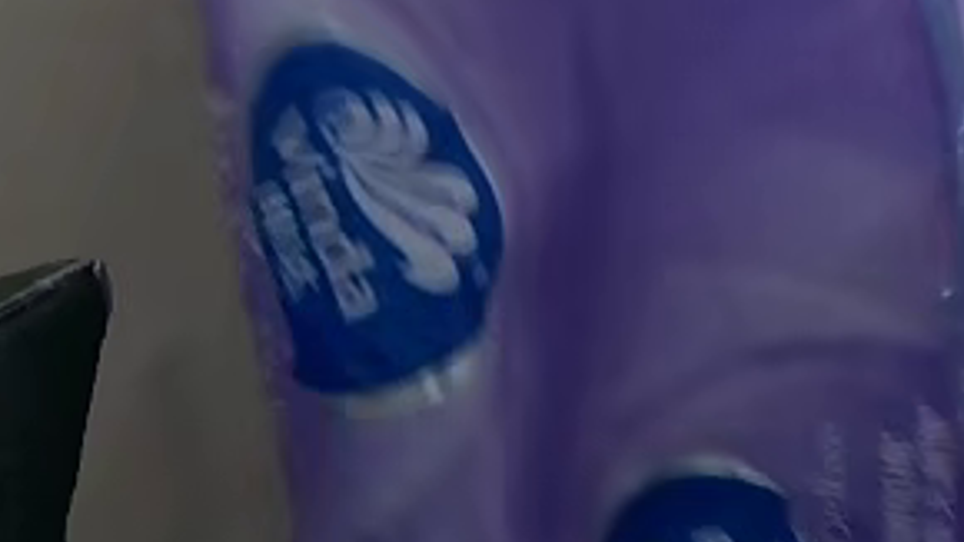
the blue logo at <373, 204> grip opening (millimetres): 16
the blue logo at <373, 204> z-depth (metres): 0.09
